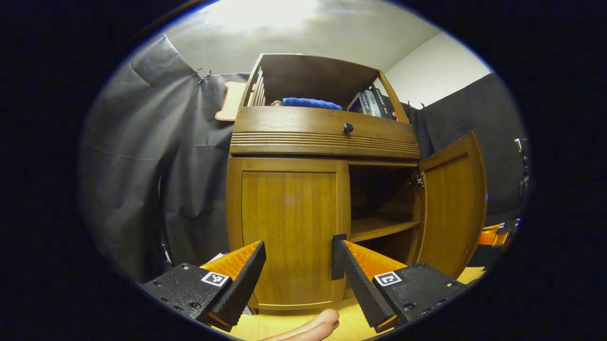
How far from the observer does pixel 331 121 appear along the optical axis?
0.34 metres

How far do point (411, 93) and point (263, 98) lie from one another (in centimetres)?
136.9

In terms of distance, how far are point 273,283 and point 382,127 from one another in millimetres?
528

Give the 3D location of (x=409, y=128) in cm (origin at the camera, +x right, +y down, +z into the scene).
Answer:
(34.1, -16.4, 37.9)

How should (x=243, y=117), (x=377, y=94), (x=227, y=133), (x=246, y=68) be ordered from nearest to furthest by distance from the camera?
1. (x=243, y=117)
2. (x=377, y=94)
3. (x=227, y=133)
4. (x=246, y=68)

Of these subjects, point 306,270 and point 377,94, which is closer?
point 306,270

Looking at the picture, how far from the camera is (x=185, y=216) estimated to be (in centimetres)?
45.7

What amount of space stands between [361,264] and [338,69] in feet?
2.44

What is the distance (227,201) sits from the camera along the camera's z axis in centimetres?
26.8

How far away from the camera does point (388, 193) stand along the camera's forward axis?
1.705 feet

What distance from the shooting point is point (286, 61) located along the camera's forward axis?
1.557ft

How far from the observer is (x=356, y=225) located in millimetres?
458

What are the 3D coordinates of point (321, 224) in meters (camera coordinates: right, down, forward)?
(0.039, 0.121, 0.295)

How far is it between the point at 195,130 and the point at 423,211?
0.97m

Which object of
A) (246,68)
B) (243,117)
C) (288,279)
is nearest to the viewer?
(288,279)

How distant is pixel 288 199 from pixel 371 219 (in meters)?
0.40

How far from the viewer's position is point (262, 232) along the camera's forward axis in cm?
27.2

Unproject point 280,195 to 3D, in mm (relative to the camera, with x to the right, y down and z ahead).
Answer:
(-43, 49, 292)

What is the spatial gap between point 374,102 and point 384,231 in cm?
53.5

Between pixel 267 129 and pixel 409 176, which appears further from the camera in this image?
pixel 409 176

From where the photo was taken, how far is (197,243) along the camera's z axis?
48.2cm

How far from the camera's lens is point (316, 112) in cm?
34.6

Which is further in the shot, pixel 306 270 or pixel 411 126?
pixel 411 126
